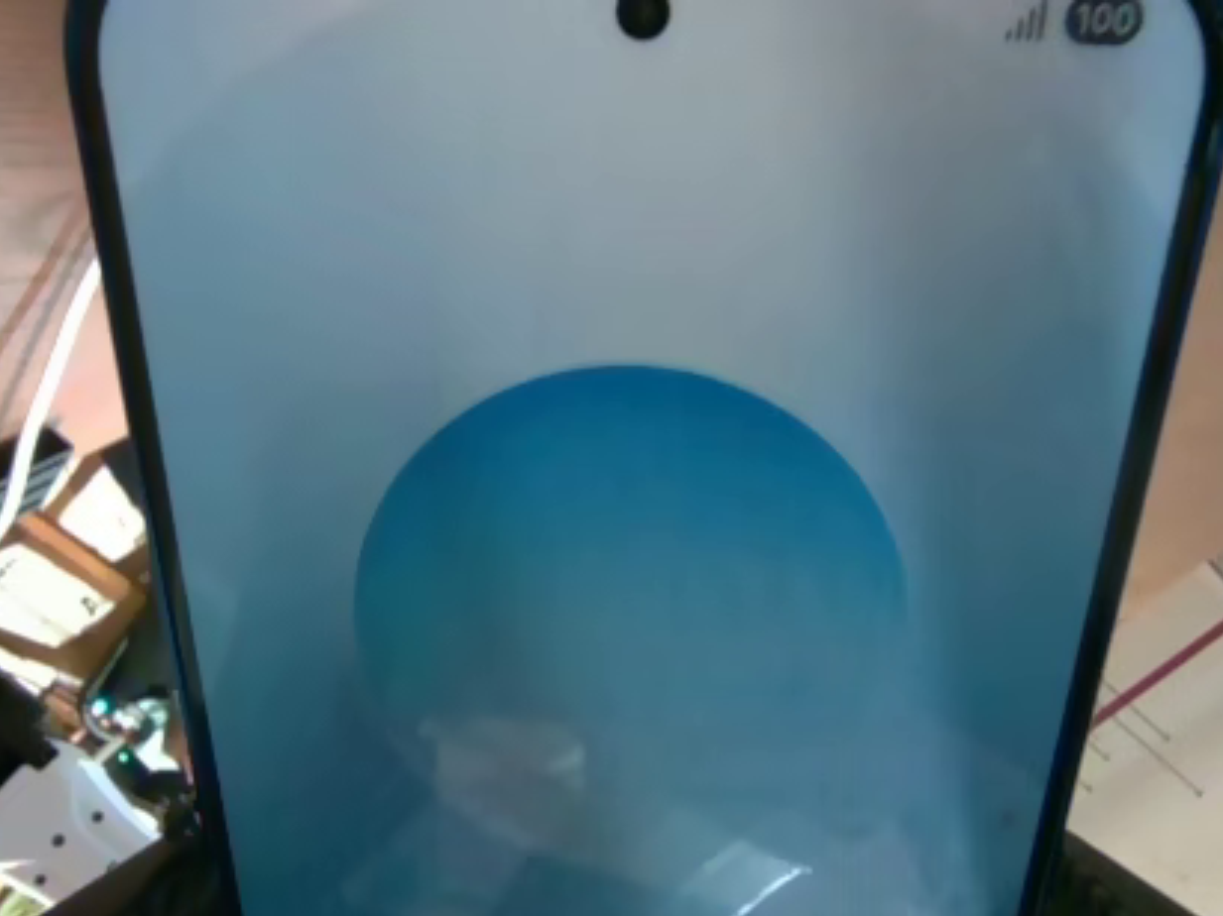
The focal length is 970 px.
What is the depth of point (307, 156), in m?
0.066
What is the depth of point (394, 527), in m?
0.076
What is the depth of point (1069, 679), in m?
0.079
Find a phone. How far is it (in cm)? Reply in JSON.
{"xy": [644, 301], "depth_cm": 6.9}
